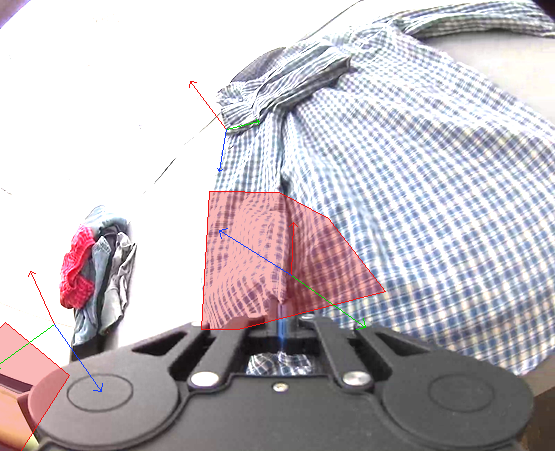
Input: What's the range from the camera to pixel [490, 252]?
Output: 13.0cm
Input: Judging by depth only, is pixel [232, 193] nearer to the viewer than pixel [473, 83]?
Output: No
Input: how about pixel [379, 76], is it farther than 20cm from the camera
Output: Yes
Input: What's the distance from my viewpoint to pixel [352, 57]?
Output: 29.8cm
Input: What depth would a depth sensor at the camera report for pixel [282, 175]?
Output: 27.6cm
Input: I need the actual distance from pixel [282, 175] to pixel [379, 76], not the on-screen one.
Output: 17.5cm
